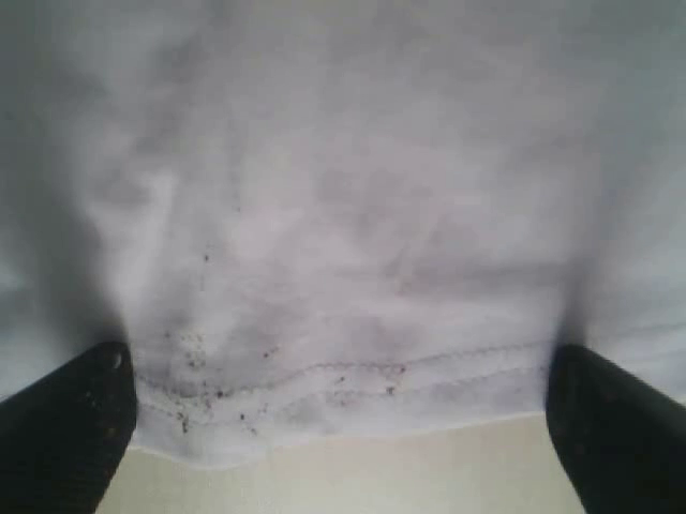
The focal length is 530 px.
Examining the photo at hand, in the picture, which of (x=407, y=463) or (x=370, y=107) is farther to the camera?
(x=407, y=463)

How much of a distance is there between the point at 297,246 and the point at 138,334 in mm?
38

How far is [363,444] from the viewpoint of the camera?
5.10 inches

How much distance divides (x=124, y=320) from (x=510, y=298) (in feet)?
0.26

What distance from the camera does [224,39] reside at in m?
0.09

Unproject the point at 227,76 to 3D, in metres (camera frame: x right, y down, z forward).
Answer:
(-0.020, -0.028, 0.093)

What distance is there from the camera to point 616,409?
3.74 inches

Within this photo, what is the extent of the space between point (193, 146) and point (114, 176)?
15mm

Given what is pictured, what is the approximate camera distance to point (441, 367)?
0.12 metres

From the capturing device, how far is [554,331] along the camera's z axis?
0.377 ft

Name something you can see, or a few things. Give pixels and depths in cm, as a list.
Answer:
- stitched hem [345, 393]: 11.9 cm

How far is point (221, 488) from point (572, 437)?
8.4 centimetres

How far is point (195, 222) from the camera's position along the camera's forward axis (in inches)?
3.99

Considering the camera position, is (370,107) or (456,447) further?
(456,447)

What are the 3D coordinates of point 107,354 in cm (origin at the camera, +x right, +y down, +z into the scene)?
(-4.7, 2.4, 10.7)

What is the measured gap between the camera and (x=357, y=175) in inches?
3.97

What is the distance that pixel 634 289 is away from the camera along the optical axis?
4.34 inches

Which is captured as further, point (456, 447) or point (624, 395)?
point (456, 447)
